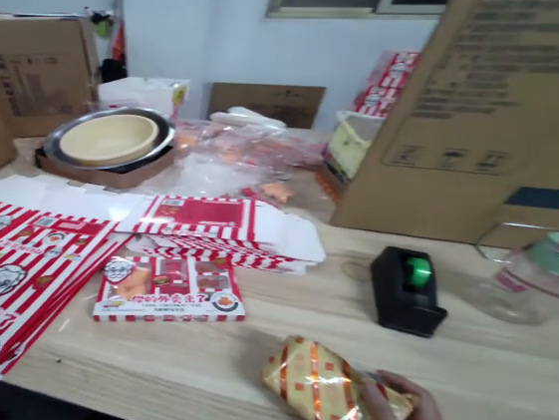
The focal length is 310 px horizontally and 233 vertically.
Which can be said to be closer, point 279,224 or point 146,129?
point 279,224

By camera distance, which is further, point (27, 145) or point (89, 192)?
point (27, 145)

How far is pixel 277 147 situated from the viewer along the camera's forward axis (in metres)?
0.949

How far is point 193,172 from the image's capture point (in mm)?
781

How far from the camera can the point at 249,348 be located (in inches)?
16.31

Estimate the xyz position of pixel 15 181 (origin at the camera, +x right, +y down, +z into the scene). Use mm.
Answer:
(-624, -92, 605)

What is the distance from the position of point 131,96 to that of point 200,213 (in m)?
0.623

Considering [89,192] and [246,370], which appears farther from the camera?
[89,192]

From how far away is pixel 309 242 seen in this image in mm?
579

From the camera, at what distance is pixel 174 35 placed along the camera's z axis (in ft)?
5.322

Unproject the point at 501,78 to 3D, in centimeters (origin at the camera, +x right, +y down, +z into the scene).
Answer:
(26.5, -22.4, 51.2)

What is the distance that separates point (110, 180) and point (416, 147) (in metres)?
0.594

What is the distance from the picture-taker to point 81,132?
0.703m

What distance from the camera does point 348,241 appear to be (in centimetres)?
68.6

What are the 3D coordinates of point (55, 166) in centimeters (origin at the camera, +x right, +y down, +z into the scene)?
(-53.3, -14.5, 64.3)

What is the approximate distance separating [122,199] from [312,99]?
6.791 ft

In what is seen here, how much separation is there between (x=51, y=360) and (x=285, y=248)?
38.5cm

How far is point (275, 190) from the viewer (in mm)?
795

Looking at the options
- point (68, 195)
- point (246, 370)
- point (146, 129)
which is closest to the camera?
point (246, 370)

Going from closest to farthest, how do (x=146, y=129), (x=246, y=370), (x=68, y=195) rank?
1. (x=246, y=370)
2. (x=68, y=195)
3. (x=146, y=129)

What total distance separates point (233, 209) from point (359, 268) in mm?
249

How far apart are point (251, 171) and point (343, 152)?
22.8 centimetres

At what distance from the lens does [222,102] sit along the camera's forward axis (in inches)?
78.89
